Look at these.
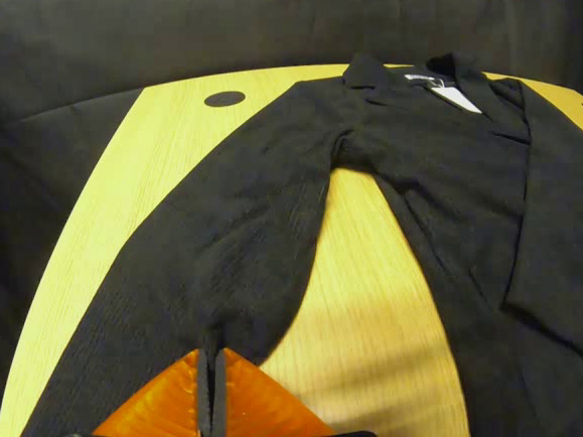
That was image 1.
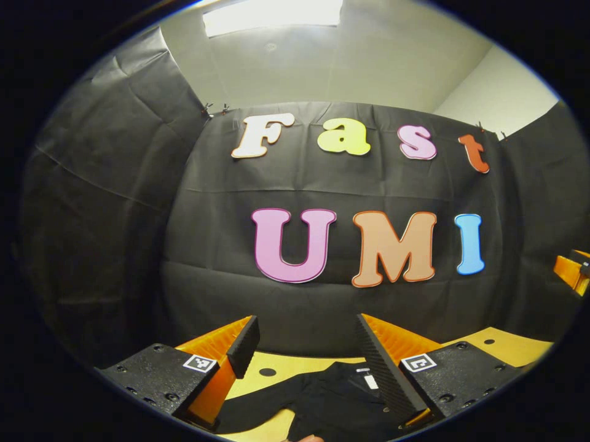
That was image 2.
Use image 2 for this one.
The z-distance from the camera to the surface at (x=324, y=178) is 71.7 cm.
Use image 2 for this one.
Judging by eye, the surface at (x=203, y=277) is 66.3 cm from the camera.
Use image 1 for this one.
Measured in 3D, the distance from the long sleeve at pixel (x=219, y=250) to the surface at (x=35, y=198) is 57.1 cm.
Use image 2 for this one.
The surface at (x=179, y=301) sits 65.0 cm from the camera.
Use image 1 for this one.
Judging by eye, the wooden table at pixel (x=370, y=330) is 15.2 cm from the camera.
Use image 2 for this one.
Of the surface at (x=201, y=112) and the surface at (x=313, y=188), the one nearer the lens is the surface at (x=313, y=188).
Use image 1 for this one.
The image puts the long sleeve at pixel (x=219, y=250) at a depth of 18.2 cm.
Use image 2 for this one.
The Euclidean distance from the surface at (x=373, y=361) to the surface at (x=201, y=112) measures 125.4 cm.
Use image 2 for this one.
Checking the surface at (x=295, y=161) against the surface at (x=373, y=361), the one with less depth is the surface at (x=373, y=361).
